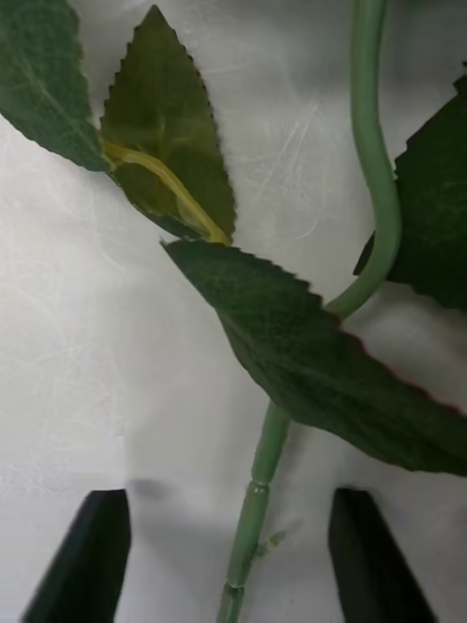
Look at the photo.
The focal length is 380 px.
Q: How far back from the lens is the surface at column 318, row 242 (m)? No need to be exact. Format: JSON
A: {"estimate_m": 0.09}
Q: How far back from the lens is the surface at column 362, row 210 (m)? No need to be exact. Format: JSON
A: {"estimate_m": 0.09}
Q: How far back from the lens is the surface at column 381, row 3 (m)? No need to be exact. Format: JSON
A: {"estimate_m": 0.06}
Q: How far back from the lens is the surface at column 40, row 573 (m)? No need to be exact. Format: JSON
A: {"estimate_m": 0.12}
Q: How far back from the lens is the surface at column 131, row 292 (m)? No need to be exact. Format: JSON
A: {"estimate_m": 0.10}
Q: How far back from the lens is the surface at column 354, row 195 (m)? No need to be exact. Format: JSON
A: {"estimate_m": 0.09}
